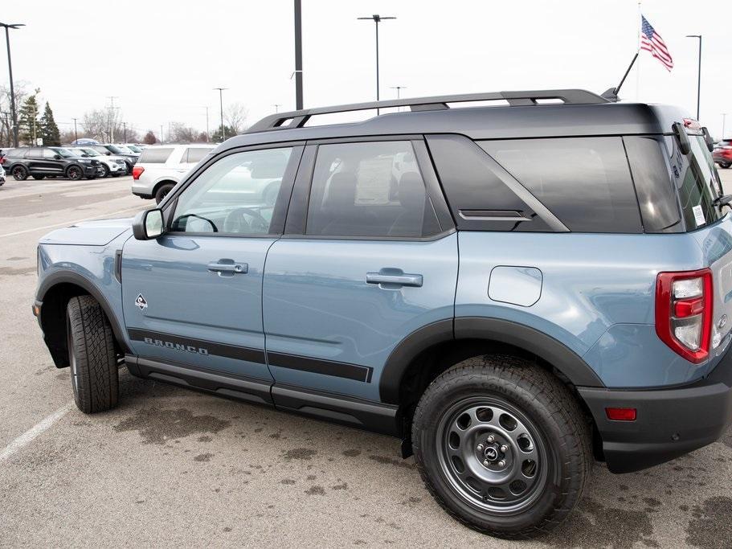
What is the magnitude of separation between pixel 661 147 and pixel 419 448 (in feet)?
5.26

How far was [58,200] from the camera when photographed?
903 inches

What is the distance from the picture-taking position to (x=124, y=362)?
438 cm

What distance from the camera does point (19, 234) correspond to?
45.8ft

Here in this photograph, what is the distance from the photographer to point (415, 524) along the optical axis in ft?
10.1

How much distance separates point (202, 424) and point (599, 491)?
233cm

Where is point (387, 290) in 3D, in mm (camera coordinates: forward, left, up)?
(3089, -96, -71)

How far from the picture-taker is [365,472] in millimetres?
3608

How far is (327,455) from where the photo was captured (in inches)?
150

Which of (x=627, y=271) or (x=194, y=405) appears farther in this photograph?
(x=194, y=405)

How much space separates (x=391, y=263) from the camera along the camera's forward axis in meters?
3.09

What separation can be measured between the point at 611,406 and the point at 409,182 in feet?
4.30

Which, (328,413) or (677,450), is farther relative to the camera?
(328,413)

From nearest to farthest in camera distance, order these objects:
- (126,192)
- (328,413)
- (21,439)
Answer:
1. (328,413)
2. (21,439)
3. (126,192)

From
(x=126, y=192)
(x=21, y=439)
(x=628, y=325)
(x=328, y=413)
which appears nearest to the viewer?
(x=628, y=325)

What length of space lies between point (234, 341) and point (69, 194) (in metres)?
24.2

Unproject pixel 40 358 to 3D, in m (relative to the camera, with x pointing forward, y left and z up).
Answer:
(5.72, 2.64, -0.69)

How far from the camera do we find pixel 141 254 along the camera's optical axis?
4.03m

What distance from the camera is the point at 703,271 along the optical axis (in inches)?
102

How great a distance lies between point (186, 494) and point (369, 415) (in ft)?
3.23

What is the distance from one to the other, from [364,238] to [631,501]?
175 centimetres

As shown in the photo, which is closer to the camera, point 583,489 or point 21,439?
point 583,489

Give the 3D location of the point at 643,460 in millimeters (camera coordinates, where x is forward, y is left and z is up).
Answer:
(2706, -1084, -729)
